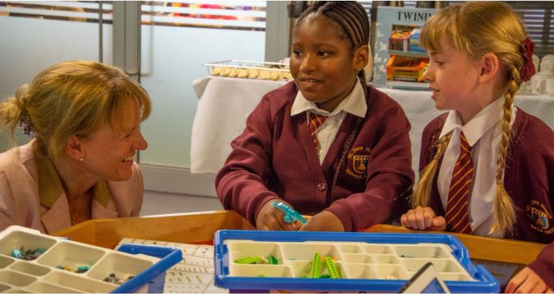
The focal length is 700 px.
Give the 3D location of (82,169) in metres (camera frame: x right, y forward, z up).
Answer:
(-0.41, 1.49, -0.05)

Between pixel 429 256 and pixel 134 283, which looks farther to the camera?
pixel 429 256

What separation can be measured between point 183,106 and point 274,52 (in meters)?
0.64

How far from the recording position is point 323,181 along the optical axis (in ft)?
5.24

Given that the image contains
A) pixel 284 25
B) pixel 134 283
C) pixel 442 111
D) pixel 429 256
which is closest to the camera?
pixel 134 283

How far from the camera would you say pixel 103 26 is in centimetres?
402

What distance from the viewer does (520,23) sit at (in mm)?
1494

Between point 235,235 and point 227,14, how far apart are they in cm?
300

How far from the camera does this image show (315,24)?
1604 millimetres

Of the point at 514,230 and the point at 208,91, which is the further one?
the point at 208,91

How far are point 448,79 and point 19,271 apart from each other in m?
0.97

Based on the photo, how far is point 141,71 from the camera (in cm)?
404

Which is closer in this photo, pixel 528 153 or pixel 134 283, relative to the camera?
pixel 134 283

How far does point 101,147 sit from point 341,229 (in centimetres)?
52

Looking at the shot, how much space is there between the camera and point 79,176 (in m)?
1.50

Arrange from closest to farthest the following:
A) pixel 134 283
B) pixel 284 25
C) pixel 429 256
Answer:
pixel 134 283, pixel 429 256, pixel 284 25

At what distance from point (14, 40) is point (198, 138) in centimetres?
170

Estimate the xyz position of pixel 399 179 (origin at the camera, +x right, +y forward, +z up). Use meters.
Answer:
(0.27, 1.53, -0.07)

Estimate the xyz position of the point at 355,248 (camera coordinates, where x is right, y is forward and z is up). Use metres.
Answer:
(0.12, 1.07, -0.16)

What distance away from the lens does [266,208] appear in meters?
1.37

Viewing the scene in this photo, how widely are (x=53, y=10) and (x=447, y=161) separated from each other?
316 cm

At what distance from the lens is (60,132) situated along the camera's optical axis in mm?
1407

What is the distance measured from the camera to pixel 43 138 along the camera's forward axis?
4.74 feet
